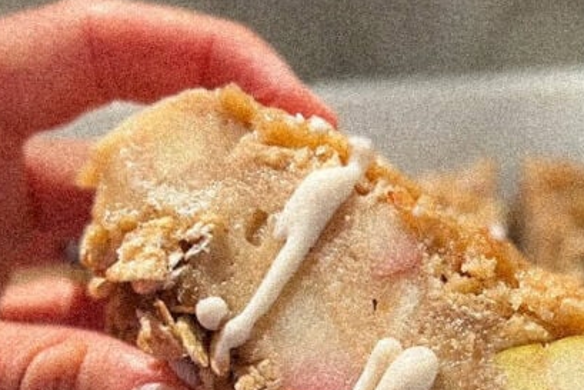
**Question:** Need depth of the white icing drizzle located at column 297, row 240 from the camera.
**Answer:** 276 millimeters

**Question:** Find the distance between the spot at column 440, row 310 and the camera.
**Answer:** 278 millimeters

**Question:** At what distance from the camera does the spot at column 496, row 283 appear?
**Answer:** 280 millimeters

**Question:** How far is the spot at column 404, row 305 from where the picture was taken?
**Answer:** 279 millimeters

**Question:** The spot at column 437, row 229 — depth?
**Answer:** 280 millimeters

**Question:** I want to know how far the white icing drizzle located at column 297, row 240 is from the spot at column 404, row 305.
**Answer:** 20 millimeters

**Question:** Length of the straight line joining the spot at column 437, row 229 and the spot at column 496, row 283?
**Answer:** 13 millimeters

